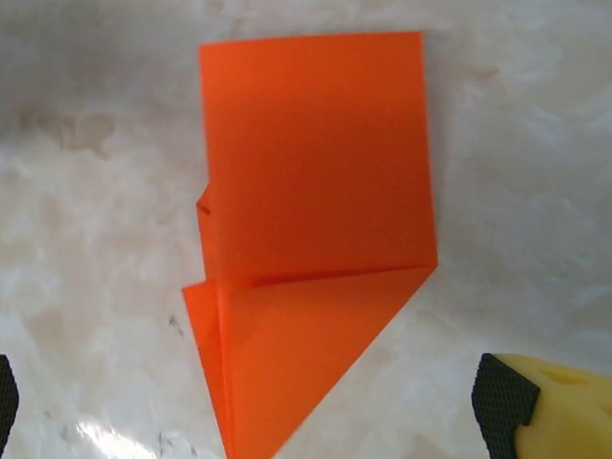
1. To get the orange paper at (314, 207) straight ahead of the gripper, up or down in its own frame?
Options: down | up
down
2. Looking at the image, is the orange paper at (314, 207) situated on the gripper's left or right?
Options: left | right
right
